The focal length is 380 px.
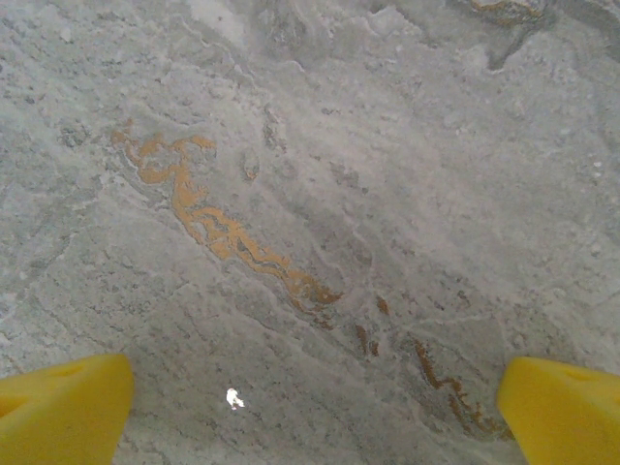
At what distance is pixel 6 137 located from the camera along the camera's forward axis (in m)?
0.100

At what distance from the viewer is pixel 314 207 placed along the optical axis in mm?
94

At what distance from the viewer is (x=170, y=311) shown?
0.321 feet

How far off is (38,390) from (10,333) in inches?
1.73

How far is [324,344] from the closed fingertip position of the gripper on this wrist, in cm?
0.8

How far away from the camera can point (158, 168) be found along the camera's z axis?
0.097 metres

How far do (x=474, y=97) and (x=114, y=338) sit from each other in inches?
4.29

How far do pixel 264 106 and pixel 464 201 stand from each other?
0.054 meters

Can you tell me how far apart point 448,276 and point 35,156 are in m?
0.111

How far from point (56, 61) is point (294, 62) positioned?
0.063m

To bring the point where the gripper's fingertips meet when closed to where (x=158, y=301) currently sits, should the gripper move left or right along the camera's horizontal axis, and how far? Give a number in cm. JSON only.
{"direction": "left", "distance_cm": 4.2}

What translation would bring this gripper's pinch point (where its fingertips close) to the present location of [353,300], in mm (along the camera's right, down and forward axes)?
(8, -18, 1)

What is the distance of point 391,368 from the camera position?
0.307 ft

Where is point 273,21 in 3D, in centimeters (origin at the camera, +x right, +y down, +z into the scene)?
(-1.0, -5.2, 9.3)

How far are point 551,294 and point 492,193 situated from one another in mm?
28

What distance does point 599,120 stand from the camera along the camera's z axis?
87mm

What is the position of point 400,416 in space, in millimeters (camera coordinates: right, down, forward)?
(21, 45, 94)

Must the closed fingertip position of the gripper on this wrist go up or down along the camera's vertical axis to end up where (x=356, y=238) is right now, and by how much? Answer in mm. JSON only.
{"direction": "up", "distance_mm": 34}

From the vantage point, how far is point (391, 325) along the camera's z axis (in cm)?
9.3

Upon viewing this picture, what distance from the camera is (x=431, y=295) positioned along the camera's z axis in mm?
92

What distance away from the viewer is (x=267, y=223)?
0.311ft

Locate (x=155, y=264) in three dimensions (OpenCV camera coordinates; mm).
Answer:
(-41, 8, 98)
